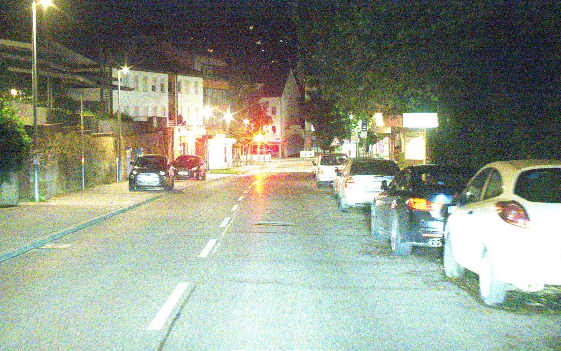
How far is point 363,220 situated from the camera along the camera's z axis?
24422 mm

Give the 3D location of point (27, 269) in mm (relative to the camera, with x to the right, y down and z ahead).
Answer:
(-3593, 1376, 14292)

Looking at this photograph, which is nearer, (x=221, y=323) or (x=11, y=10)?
(x=221, y=323)

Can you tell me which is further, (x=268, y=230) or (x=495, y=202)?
(x=268, y=230)

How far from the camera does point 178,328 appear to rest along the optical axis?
8.87 metres

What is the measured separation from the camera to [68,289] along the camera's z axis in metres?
11.8

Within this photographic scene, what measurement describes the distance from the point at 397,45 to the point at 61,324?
1613 centimetres

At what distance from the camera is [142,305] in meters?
10.5

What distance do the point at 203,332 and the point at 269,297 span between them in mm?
2112

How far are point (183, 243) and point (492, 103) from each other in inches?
606

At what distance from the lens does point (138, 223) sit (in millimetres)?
23428

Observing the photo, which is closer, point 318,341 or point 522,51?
point 318,341

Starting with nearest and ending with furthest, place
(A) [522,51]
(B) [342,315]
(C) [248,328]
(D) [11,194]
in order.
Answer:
(C) [248,328], (B) [342,315], (A) [522,51], (D) [11,194]

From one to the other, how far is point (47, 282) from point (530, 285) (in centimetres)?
599

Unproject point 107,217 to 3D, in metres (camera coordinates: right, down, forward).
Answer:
(-4.19, 1.10, 24.51)

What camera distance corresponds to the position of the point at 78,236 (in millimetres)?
19506

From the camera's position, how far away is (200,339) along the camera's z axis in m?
8.45

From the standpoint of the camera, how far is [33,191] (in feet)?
98.9

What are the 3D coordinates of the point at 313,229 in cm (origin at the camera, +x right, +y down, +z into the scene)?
(73, 119, 2102)

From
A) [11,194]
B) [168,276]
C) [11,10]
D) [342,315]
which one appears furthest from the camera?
[11,10]

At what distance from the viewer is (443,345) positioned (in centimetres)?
827

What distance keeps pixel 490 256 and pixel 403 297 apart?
1078mm

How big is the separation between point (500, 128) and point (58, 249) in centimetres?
1539
